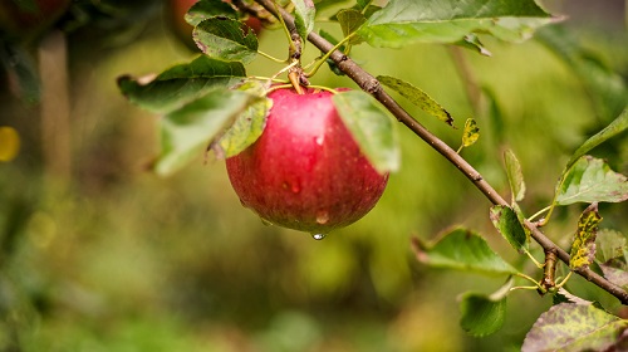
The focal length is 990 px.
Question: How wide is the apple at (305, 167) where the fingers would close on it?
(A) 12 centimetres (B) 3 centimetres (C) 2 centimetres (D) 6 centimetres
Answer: D

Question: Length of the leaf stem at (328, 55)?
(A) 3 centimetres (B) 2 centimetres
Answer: A

